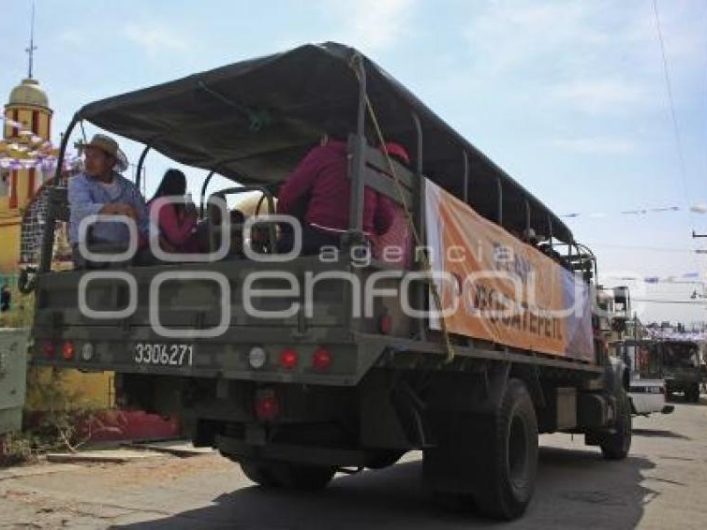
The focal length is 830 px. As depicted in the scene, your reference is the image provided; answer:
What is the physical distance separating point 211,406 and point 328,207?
1.53 m

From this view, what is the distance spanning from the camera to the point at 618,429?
11470mm

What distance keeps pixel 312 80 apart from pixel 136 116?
5.07 feet

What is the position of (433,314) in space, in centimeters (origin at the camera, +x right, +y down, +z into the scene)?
(52, 32, 537)

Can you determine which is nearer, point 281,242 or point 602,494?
point 281,242

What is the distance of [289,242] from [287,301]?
709 mm

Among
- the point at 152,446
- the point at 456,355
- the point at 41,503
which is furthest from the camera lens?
the point at 152,446

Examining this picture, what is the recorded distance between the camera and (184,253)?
5.75 metres

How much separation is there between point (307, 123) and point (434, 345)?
2.30m

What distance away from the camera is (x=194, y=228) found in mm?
5915

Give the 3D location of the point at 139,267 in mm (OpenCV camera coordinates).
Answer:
(-1455, 16, 5599)

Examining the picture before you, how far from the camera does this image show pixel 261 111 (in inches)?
252

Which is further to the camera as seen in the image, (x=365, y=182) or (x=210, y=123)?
(x=210, y=123)

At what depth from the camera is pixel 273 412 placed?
5111 millimetres

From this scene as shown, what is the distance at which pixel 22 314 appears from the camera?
959 centimetres

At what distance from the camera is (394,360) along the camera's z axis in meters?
5.07

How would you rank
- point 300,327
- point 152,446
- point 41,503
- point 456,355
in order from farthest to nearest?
point 152,446, point 41,503, point 456,355, point 300,327

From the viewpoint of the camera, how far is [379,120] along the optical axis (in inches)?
244

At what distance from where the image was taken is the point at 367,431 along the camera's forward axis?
5607 millimetres

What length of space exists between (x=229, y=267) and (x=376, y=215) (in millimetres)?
998

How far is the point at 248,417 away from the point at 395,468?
4.83m

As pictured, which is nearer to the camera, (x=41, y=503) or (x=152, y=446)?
(x=41, y=503)

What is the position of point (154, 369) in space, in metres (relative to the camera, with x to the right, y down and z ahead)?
(-1.27, 0.67, 5.27)
